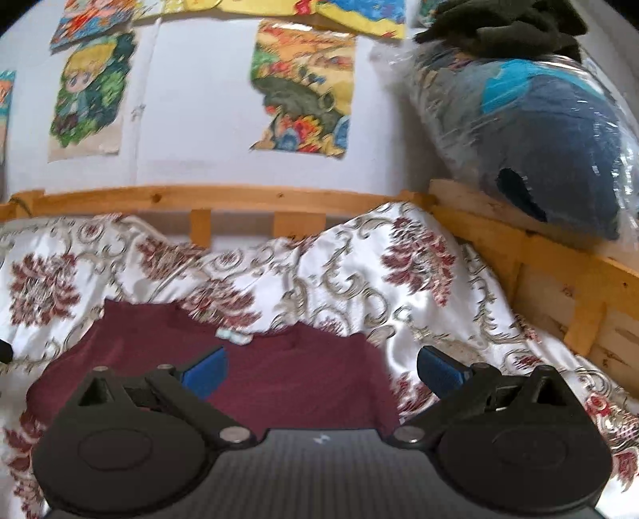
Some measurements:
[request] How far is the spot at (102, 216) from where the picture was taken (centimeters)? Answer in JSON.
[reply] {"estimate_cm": 53.2}
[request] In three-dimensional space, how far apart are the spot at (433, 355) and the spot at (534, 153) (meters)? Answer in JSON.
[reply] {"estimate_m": 0.364}
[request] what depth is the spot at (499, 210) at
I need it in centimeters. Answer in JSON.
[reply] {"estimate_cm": 48.7}
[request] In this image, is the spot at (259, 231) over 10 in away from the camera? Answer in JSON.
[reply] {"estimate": true}
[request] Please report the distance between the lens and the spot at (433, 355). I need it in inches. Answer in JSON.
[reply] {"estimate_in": 4.6}
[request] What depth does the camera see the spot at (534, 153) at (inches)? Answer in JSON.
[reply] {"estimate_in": 11.8}
